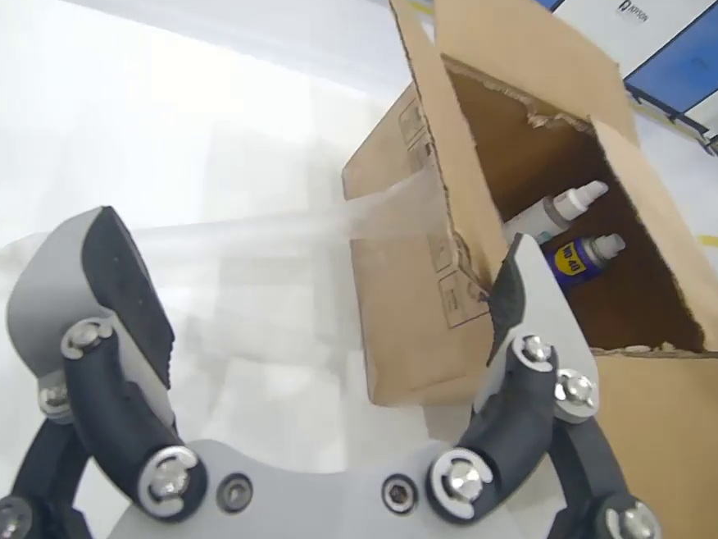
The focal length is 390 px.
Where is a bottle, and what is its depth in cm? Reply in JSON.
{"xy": [576, 261], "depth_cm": 38.3}
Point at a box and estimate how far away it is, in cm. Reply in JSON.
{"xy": [515, 107], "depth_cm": 35.3}
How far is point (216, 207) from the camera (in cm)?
34.3
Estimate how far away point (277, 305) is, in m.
0.32
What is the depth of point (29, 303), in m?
0.08
